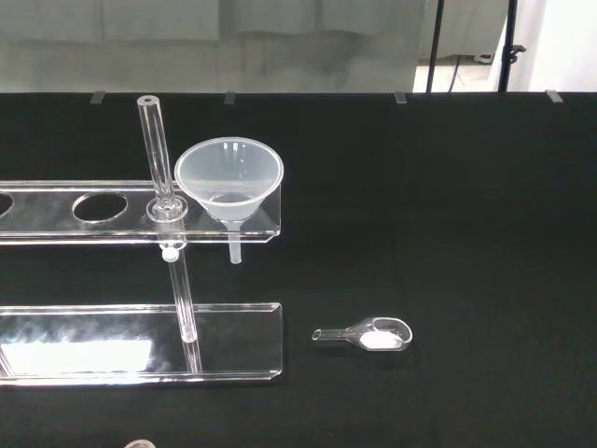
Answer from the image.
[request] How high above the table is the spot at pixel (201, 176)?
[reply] 21.4 centimeters
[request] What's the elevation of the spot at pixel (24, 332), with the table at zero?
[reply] 0.0 centimeters
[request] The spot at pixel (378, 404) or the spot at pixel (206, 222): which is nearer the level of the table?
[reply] the spot at pixel (378, 404)
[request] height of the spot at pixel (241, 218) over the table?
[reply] 19.4 centimeters
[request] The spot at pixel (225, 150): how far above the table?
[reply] 22.7 centimeters
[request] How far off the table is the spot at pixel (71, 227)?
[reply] 18.6 centimeters
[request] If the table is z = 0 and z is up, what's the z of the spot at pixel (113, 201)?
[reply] 17.7 centimeters
